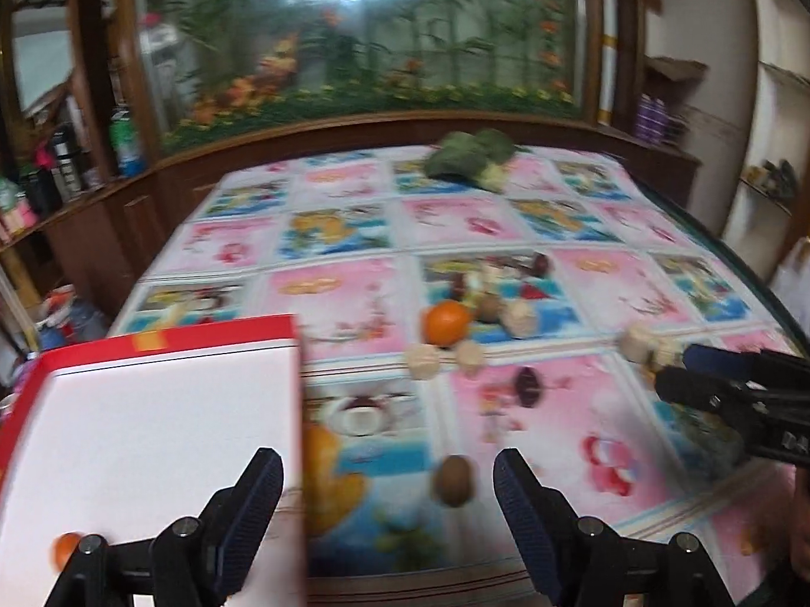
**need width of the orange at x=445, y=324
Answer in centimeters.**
roughly 3.0cm

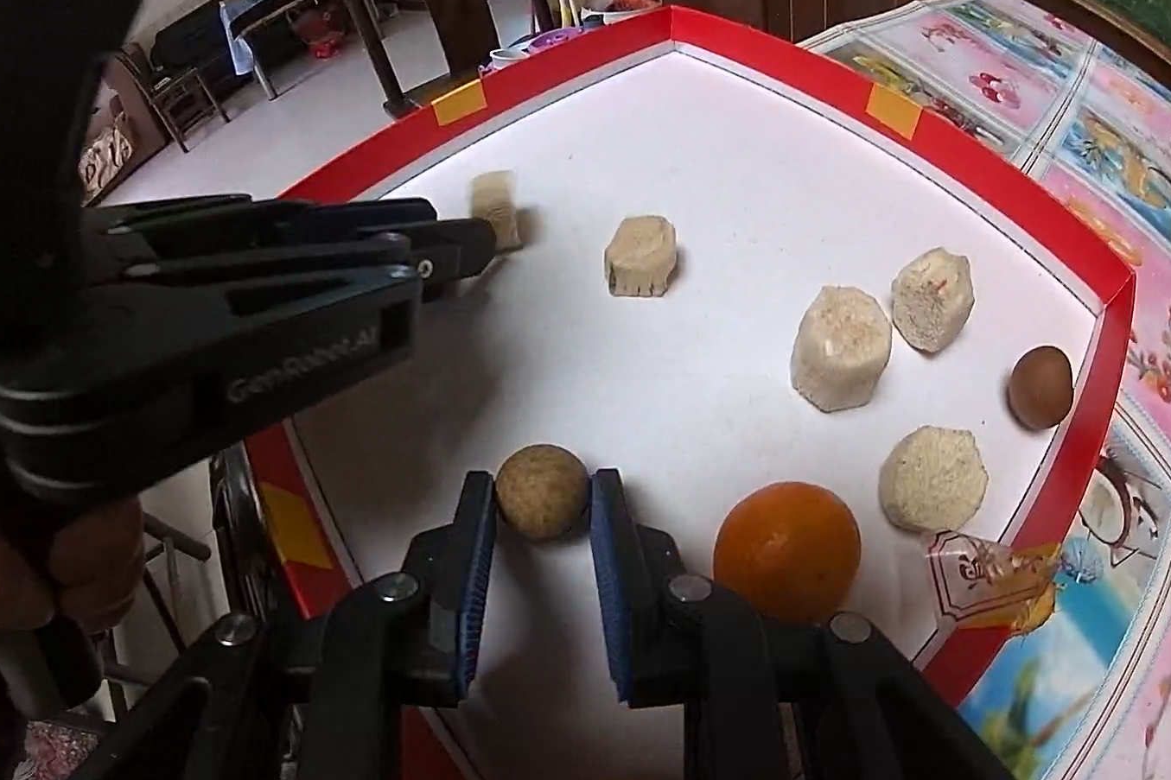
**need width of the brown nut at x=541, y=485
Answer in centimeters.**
roughly 1.9cm

